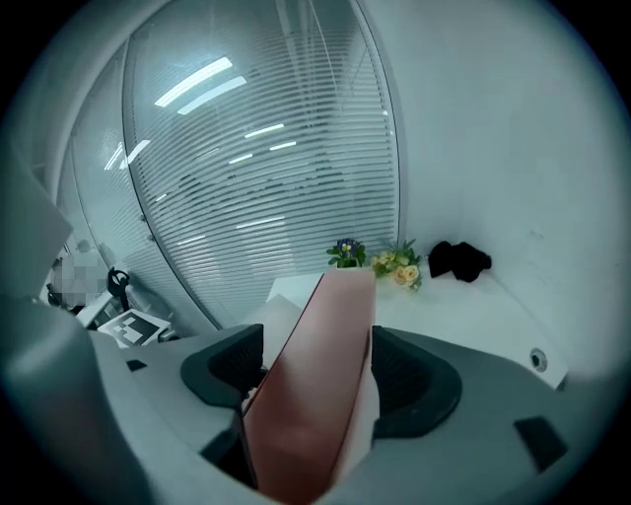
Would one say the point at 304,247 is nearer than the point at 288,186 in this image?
No

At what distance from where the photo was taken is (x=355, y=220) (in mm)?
517

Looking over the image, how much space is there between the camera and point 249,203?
0.489m

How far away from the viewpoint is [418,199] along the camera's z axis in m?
0.430

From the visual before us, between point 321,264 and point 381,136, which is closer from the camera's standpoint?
point 381,136

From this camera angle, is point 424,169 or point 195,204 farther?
point 195,204

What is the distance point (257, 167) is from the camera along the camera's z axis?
43.3cm

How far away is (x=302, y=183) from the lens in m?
0.463

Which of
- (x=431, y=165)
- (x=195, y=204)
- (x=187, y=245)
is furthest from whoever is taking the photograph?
(x=187, y=245)

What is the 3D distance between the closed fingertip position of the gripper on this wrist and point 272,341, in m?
0.244

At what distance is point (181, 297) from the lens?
26.96 inches

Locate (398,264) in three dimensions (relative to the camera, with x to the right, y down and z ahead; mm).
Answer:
(243, 36, 406)

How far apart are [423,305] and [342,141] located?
54.3cm

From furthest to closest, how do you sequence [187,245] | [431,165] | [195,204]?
1. [187,245]
2. [195,204]
3. [431,165]

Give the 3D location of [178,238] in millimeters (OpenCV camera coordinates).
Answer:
(-633, -67, 542)

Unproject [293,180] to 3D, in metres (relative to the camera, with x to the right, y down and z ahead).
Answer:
(-0.075, -0.235, 0.458)

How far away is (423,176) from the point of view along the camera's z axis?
1.281 feet

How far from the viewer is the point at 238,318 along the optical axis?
78.1 centimetres

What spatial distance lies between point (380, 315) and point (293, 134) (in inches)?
23.19

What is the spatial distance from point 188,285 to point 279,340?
745 millimetres

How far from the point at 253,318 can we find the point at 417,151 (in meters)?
0.678

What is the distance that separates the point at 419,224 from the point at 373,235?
17.5 centimetres

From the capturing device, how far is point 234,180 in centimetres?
44.9

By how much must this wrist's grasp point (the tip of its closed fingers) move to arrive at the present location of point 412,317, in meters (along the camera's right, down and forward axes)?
(0.261, 0.117, 0.229)

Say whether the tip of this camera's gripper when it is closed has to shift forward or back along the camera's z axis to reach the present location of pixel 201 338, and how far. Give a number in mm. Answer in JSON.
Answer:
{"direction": "back", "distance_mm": 53}

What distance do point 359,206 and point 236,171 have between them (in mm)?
441

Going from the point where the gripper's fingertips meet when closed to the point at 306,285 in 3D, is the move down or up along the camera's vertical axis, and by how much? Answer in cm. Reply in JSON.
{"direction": "down", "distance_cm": 6.6}
